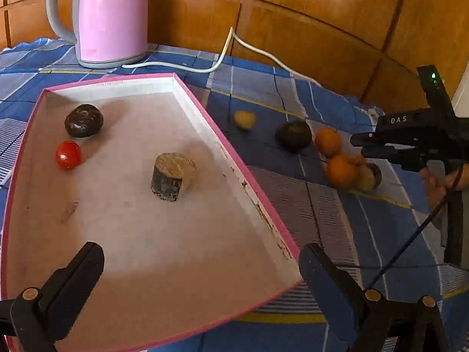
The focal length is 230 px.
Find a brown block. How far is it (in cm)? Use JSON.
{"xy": [173, 176], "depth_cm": 17.4}
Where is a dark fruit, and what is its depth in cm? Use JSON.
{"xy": [83, 121], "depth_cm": 21.4}
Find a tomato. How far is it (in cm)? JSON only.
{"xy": [68, 154], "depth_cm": 18.5}
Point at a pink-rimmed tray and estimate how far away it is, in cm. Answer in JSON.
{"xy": [240, 172], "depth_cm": 19.3}
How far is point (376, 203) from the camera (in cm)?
24.3
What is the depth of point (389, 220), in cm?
22.4
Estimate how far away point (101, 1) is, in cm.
28.7
